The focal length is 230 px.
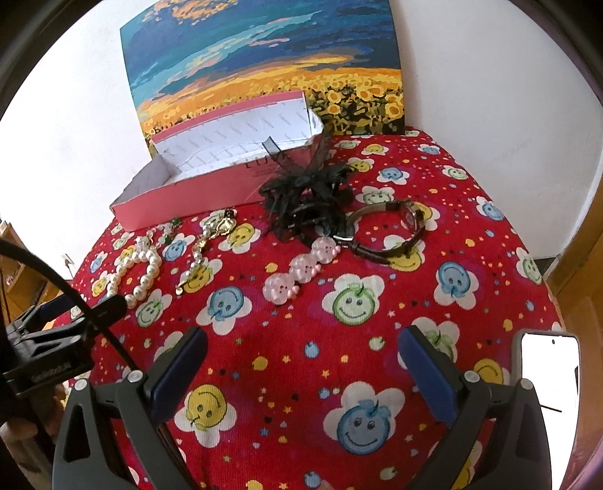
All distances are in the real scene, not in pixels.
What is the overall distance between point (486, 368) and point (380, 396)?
66mm

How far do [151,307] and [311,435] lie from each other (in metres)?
0.16

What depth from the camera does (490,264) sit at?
0.13 m

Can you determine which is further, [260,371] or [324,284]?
[324,284]

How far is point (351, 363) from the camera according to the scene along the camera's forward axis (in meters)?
0.11

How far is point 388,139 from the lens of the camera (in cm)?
30.3

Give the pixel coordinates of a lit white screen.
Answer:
[547, 381]

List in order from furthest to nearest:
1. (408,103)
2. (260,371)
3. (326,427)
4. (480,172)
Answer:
(480,172)
(408,103)
(260,371)
(326,427)

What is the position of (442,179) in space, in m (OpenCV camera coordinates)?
(0.156, -0.091, 0.212)

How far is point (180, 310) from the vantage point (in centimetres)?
15.7

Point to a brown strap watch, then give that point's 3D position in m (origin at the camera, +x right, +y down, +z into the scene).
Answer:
(392, 230), at (0.073, -0.025, 0.176)

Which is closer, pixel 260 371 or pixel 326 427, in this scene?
pixel 326 427

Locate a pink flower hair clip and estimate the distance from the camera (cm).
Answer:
[302,270], 15.2 cm

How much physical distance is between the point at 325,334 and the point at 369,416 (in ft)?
0.17

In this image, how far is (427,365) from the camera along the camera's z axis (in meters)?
0.08

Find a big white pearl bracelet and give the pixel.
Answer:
[135, 270]

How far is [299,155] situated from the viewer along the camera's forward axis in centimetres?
19.4

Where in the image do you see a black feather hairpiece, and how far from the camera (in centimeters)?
(309, 196), 17.0 centimeters

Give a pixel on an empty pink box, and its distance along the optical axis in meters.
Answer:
[211,189], 0.213 meters

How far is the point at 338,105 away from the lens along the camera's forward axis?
30.5 cm

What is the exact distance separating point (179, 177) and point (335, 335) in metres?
0.37

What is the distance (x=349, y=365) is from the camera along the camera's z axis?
11.3cm

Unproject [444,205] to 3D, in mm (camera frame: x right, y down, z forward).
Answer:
(134, -53, 184)
